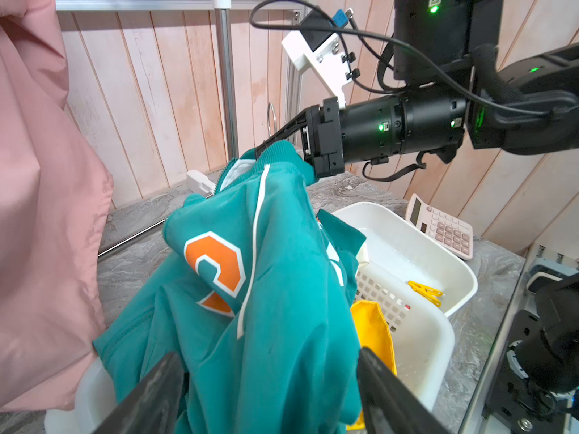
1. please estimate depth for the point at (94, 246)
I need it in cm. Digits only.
32.6
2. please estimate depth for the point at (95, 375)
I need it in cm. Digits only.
21.8
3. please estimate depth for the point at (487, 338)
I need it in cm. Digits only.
41.1
